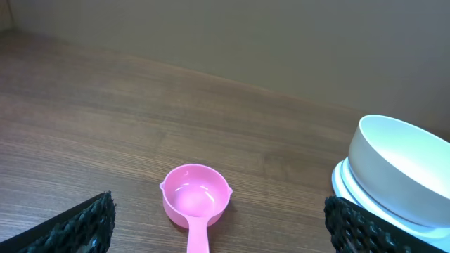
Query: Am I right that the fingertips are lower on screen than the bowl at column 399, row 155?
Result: yes
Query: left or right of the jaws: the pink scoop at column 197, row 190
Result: left
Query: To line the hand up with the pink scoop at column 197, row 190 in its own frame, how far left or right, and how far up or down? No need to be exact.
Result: left by 1 inch; down by 5 inches
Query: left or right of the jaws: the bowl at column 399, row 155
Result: right
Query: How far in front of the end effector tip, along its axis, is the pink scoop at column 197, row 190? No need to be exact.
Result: ~6 inches
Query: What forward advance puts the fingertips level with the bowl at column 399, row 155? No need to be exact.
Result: ~9 inches
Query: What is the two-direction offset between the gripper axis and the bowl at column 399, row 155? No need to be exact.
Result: right by 11 inches / down by 5 inches
